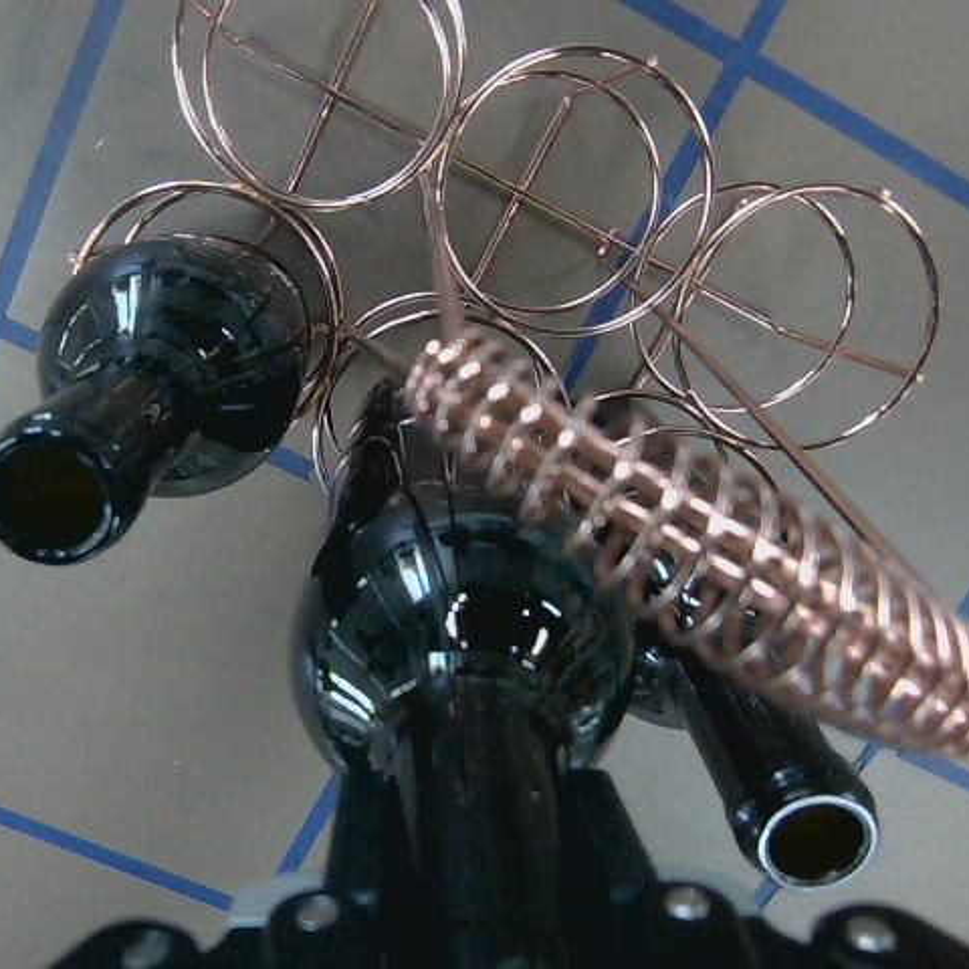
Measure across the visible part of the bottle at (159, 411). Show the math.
Real size ~ 6.5 cm
Edge pixels: (39, 357), (264, 459)
Size in the image = sqrt((264 - 39)**2 + (459 - 357)**2) = 247 px
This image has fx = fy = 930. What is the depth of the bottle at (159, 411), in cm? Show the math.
Distance = focal length * real size / size in the image = 930 * 6.5 / 247 = 24.5 cm
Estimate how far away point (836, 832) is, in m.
0.193
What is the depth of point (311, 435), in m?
0.422
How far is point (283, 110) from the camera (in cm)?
38.2
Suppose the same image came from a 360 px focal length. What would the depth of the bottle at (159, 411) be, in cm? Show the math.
Distance = focal length * real size / size in the image = 360 * 6.5 / 247 = 9.5 cm
